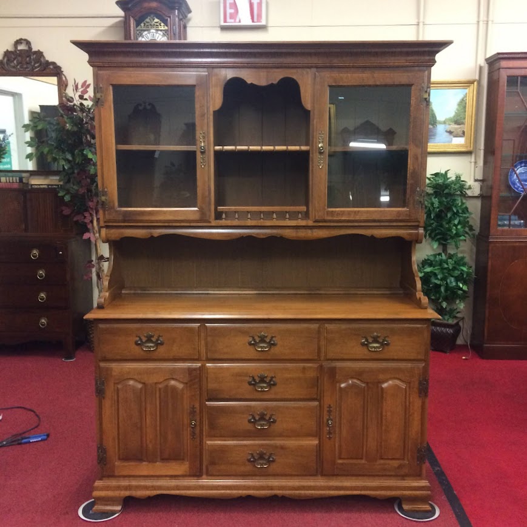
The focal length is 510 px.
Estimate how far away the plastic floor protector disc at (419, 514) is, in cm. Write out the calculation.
Opposite edges: (394, 509), (439, 512)
Real size ≈ 18.0 cm
Size in pixels = sqrt((439 - 394)^2 + (512 - 509)^2) = 45 px
Distance = focal length * real size / size in pixels = 510 * 18.0 / 45 = 204.0 cm
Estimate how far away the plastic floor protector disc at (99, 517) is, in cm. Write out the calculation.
Opposite edges: (81, 504), (115, 517)
Real size ≈ 14.4 cm
Size in pixels = sqrt((115 - 81)^2 + (517 - 504)^2) = 36 px
Distance = focal length * real size / size in pixels = 510 * 14.4 / 36 = 204.0 cm
